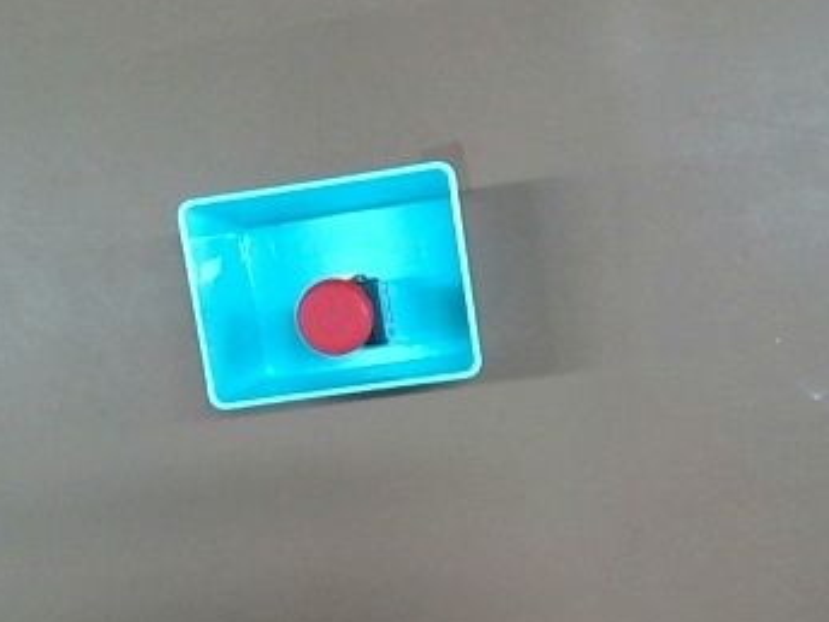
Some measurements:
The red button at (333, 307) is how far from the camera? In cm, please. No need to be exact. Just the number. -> 47
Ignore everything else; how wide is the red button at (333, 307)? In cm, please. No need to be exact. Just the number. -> 4
